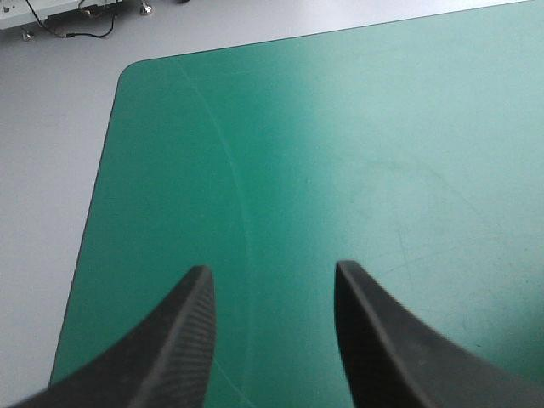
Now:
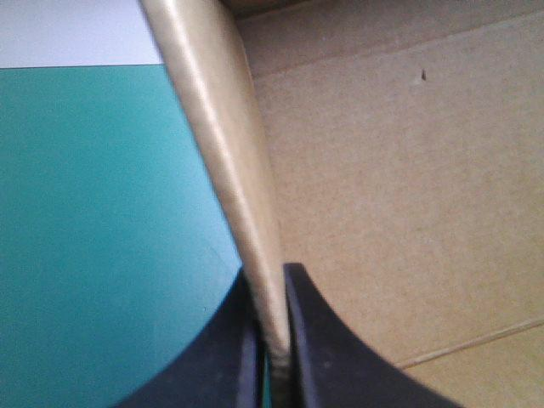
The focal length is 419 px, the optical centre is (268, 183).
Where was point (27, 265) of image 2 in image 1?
[297, 189]
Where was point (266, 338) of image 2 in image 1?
on the gripper
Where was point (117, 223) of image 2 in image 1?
[359, 158]
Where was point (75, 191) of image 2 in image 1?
[320, 135]
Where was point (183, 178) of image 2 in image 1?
[408, 120]
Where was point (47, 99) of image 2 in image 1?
[284, 67]
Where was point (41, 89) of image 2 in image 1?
[278, 60]
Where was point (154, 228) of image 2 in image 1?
[391, 160]
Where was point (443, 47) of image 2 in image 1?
out of view
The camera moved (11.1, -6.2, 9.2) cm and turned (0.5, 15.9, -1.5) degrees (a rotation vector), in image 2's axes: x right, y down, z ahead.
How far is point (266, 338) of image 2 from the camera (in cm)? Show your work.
Match in image 1: it moves with the camera, so can't triangulate
Depth by eye ~ 8.4 cm
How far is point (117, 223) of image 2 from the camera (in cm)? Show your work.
Match in image 1: (359, 158)
Lens distortion: small
With the camera's turn undone = (359, 158) rotated by (-0.5, -15.9, 1.5) degrees = (242, 163)
Disparity in x = 242 - 117 = 125 px
Pixels from centre = 242 - 268 = -26 px
Depth = (focal length * move right - pixels from centre * move ahead) / disparity = (419 * 11.1 - (-26) * 9.2) / 125 = (4650.9 - (-239.2)) / 125 = 4890.1 / 125 = 39.1 cm
